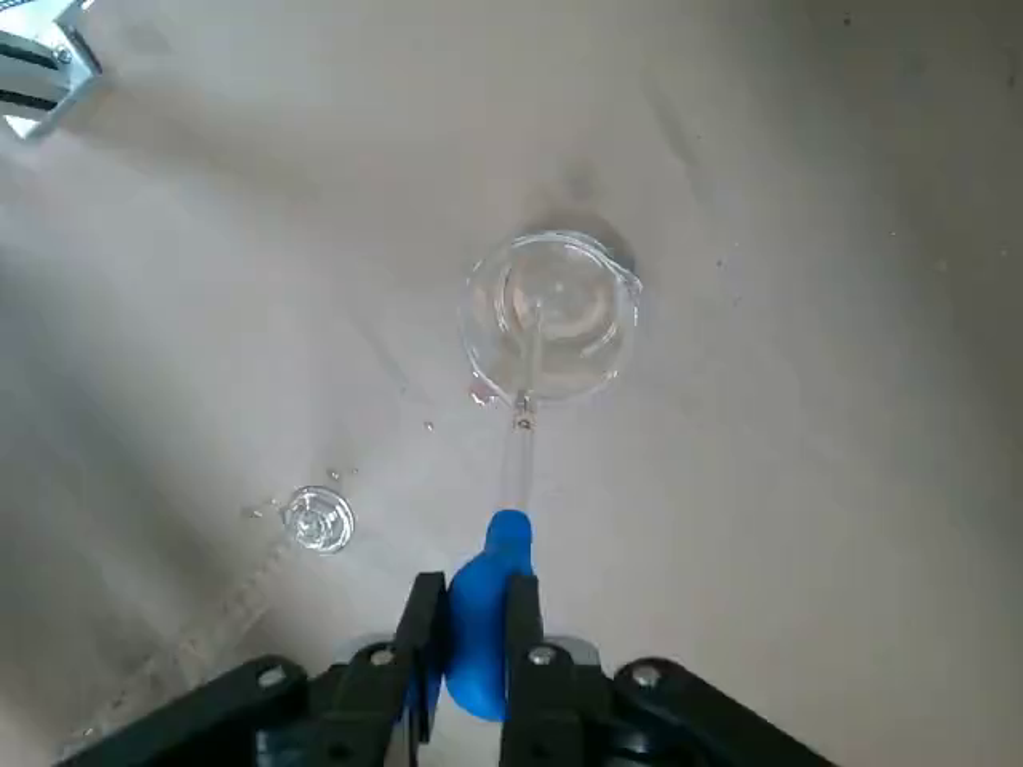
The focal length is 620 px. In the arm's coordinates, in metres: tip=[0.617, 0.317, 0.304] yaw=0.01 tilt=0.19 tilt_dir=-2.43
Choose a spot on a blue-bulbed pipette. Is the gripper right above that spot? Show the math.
Blue-bulbed pipette: pixel (477, 625)
Where the gripper would land: (479, 603)
Error right in the image ≈ 0.002 m
Error up in the image ≈ 0.005 m, ignoring height (the point only appears below the landing spot because of the viewpoint)
Image right, in the arm's axes = (cos(yaw), sin(yaw)) = (cos(0.01), sin(0.01)) = (1.000, 0.010)
Image up, in the arm's axes = (-sin(yaw), cos(yaw)) = (-0.010, 1.000)
Move = error right × image right + error up × image up = 0.002 × (1.000, 0.010) + 0.005 × (-0.010, 1.000) = (0.002, 0.005) m
Goal = tip + move = (0.617, 0.317) + (0.002, 0.005) = (0.619, 0.322) m
Length of the move = √(0.002² + 0.005²) = 0.005 m
Lined up (within 0.02 m)? 0.005 < 0.02, so yes
